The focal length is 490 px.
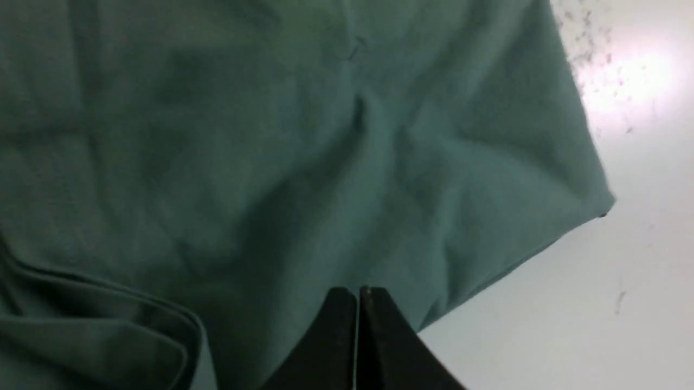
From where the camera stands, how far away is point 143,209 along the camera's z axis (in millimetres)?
193

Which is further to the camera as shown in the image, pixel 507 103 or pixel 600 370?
pixel 600 370

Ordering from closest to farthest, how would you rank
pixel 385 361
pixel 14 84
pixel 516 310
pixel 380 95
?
pixel 385 361 → pixel 14 84 → pixel 380 95 → pixel 516 310

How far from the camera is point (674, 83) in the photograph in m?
0.381

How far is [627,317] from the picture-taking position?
331mm

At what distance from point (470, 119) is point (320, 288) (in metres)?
0.119

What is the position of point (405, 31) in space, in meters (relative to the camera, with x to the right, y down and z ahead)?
(0.027, -0.082, 0.237)

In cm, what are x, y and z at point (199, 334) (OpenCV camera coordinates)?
(-5.9, 5.2, 19.2)

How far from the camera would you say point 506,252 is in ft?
0.801

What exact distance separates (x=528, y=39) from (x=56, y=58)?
0.228 m

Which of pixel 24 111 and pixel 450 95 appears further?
pixel 450 95

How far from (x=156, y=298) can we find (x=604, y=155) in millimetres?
295

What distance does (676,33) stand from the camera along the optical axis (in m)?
0.389

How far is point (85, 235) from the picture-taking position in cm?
18.6

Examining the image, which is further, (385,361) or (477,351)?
(477,351)

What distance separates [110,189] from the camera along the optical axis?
0.630 feet

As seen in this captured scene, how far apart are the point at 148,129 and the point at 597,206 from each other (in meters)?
0.238

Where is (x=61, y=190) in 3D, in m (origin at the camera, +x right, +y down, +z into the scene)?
(-0.109, -0.004, 0.187)

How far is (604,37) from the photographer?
0.347 meters

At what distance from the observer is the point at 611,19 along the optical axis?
35.3 centimetres

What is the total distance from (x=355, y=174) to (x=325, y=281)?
1.89 inches

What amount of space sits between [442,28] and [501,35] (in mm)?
37

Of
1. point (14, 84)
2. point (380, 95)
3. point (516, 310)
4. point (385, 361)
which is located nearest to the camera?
point (385, 361)
